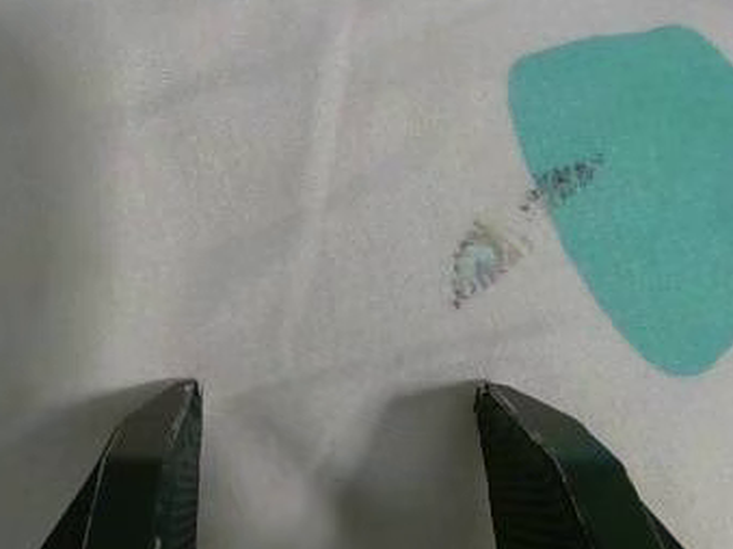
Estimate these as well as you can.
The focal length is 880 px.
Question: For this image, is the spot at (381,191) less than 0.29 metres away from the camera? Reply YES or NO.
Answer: YES

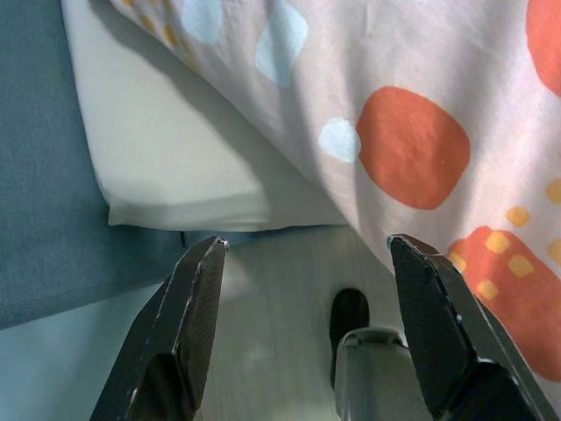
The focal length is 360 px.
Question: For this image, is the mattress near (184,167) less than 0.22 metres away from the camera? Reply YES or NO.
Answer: NO

